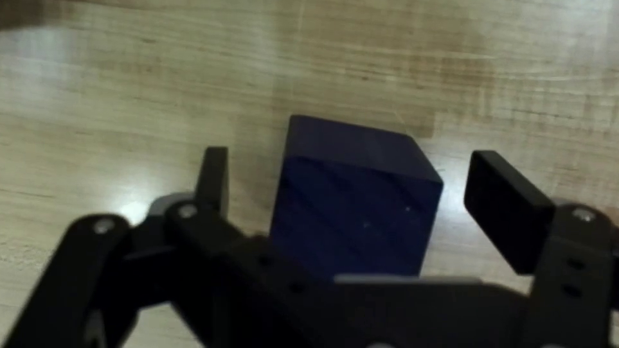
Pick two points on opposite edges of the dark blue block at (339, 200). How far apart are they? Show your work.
Real span: about 4.8 cm
Edge pixels: (278, 190), (434, 218)
Span in pixels = sqrt((434 - 278)^2 + (218 - 190)^2) = 158 px
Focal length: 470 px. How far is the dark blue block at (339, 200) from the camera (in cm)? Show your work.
Depth = focal length * real span / span in pixels = 470 * 4.8 / 158 = 14.3 cm
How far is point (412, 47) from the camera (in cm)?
18.2
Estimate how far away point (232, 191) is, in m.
0.20
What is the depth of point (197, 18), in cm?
18.8
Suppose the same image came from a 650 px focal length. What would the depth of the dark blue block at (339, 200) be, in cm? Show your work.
Depth = focal length * real span / span in pixels = 650 * 4.8 / 158 = 19.7 cm
